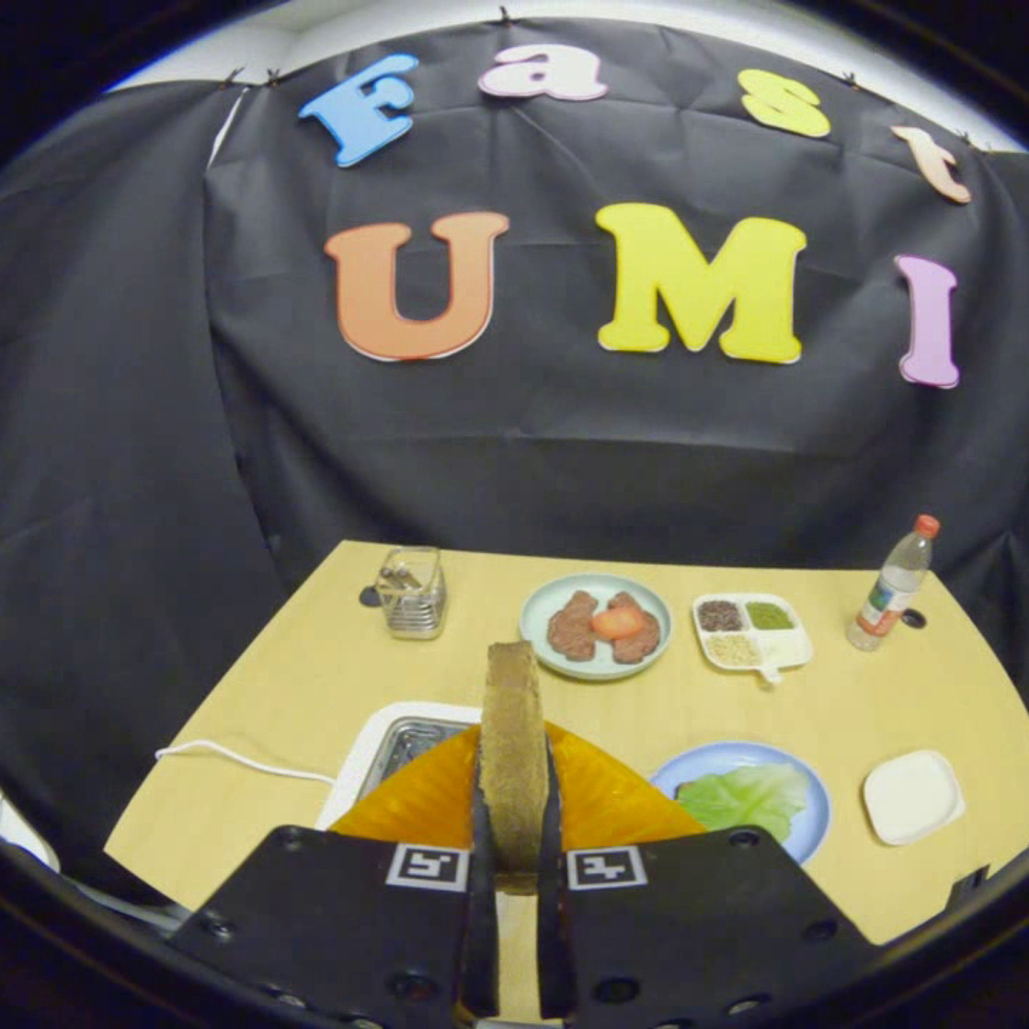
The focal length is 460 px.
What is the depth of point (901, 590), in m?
0.441
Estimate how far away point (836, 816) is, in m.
0.285
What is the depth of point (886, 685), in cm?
43.8
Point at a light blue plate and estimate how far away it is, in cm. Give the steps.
Pixel: (599, 583)
Edge pixels: (519, 626), (672, 626)
Apparent size = 672 - 519 = 153 px
Actual size ≈ 20.2 cm
Depth = focal length · actual size / apparent size = 460 · 20.2 / 153 = 60.7 cm
